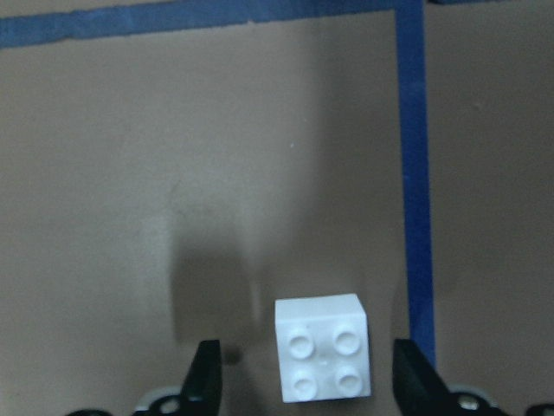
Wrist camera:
the surface at (194, 183) → the surface at (455, 304) length ... 0.118 m
viewer distance to the surface at (370, 221) ... 0.161 m
viewer distance to the surface at (455, 304) ... 0.168 m
depth reading for the surface at (104, 63) ... 0.149 m
the surface at (423, 240) distance from lens ... 0.162 m
distance from camera to the surface at (175, 147) ... 0.155 m
true distance the surface at (370, 221) to the surface at (104, 63) ... 0.118 m
